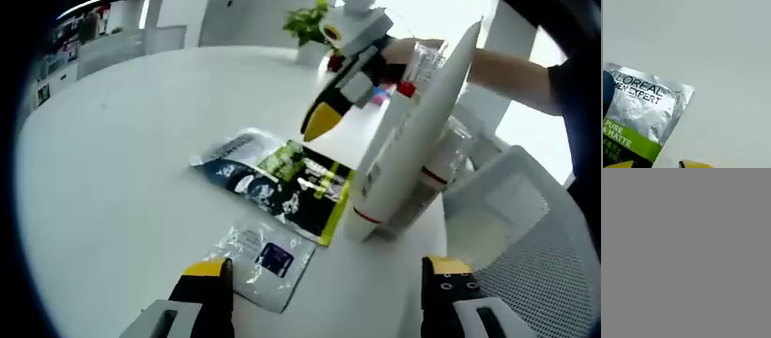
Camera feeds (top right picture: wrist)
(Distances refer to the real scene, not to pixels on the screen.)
Operator: From the point at (642, 10), how far is the point at (726, 69)?
Robot: 17.2 cm
Operator: From the point at (672, 49), how far is the point at (643, 81)?
Robot: 5.0 cm
Operator: From the point at (694, 5), how far is the point at (631, 17)?
Robot: 10.2 cm
Operator: How far away does the point at (694, 5) sit from the point where this was shot?
Robot: It's 22.0 cm away.
